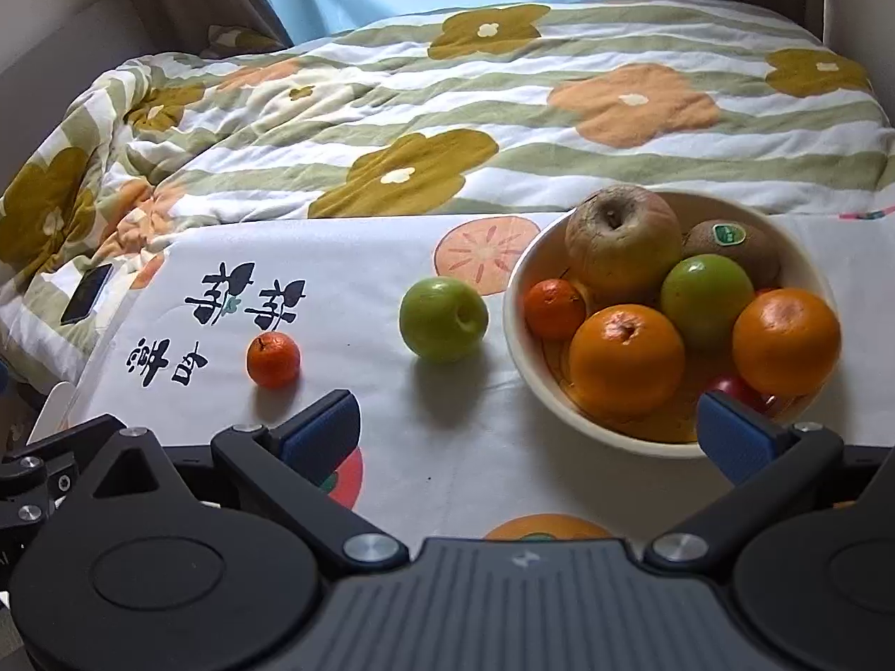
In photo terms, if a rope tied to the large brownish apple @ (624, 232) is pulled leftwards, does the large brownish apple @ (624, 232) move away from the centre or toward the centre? Toward the centre.
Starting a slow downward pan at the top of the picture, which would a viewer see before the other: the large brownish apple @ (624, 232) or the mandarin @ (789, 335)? The large brownish apple.
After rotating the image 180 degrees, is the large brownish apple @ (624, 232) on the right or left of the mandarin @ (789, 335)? Right.
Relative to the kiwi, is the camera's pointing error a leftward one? Yes.
